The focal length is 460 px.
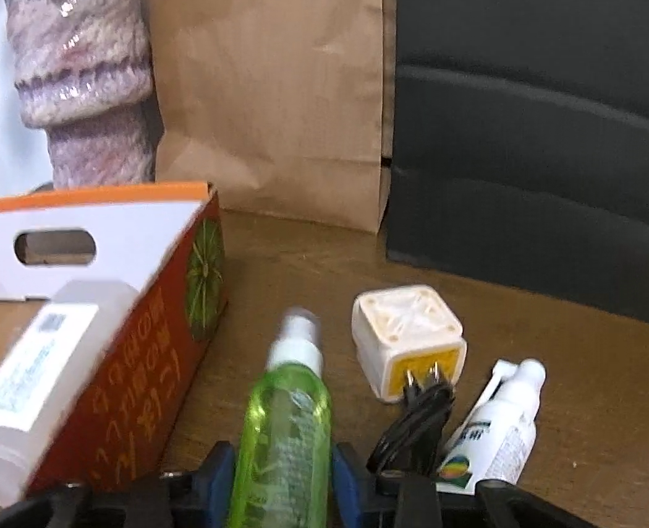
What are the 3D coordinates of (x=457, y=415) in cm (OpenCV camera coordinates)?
(6.2, 6.7, 19.5)

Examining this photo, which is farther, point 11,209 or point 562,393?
point 11,209

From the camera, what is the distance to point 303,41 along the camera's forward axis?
0.997 ft

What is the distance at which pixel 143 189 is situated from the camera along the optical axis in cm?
23.9

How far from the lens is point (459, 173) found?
10.59 inches

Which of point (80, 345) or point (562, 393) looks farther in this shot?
point (562, 393)

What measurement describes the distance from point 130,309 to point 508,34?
237 mm

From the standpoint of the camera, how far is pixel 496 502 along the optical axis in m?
0.077

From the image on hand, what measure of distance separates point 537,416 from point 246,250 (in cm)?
21.8

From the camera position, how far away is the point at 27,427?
10.3cm

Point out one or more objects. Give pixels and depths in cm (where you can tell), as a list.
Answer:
- green spray bottle [289, 424]: 12.5 cm
- box [135, 393]: 14.3 cm
- black cord [419, 424]
- black bag [580, 113]: 22.7 cm
- white spray bottle [499, 430]: 15.1 cm
- white plug cube [407, 336]: 19.1 cm

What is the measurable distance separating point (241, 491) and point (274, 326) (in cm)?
14.5

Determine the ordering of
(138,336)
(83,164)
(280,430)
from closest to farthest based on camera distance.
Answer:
(280,430) → (138,336) → (83,164)

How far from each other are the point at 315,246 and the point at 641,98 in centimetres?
24.1

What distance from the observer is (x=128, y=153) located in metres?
0.392

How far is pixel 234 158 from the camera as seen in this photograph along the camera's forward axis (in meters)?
0.360

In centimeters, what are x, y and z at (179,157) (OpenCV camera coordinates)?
(-12.5, -9.7, 38.7)

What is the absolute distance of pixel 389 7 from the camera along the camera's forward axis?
0.287m
